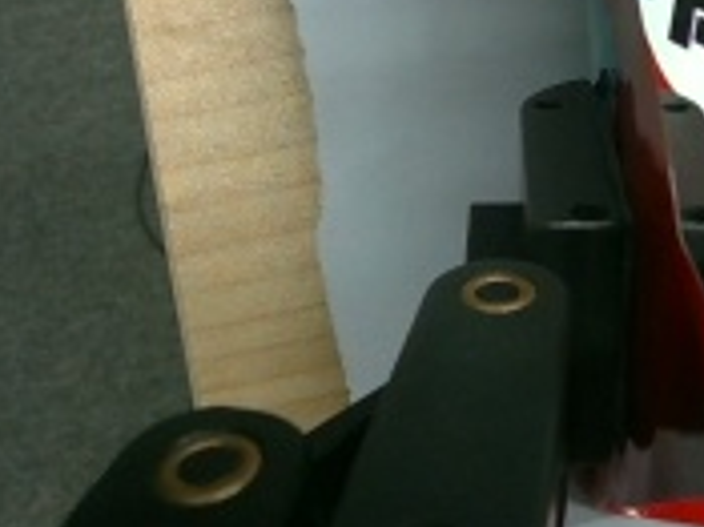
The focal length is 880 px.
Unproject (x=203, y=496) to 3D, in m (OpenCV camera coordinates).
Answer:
(-0.009, 0.015, 0.062)

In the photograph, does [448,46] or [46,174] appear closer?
[448,46]

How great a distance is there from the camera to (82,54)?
908 millimetres

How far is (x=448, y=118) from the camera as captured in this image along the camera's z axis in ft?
0.399

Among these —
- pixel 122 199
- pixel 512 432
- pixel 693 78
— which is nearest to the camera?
pixel 512 432

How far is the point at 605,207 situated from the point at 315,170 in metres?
0.050

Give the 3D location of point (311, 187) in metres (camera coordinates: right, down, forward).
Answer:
(-0.005, -0.011, 0.124)

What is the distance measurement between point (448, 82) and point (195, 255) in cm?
4.1

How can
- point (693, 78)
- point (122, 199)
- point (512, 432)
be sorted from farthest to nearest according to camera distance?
point (122, 199) > point (693, 78) > point (512, 432)

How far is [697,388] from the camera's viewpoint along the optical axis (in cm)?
7.5

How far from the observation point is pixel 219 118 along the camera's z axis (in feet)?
0.415

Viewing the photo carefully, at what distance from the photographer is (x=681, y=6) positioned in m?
0.113

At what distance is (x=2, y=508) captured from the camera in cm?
86.3

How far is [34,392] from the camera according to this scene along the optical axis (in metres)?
0.873

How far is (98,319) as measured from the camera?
87.6cm

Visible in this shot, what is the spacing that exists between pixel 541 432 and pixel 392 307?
61 mm

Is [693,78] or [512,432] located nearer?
[512,432]

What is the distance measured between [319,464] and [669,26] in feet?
0.259

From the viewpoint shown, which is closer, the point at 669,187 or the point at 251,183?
the point at 669,187

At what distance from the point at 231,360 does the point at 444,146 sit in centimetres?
4.0

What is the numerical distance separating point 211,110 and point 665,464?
7.8cm

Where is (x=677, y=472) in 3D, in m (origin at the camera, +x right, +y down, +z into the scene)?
(0.032, 0.021, 0.082)

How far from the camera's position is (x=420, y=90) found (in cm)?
12.2
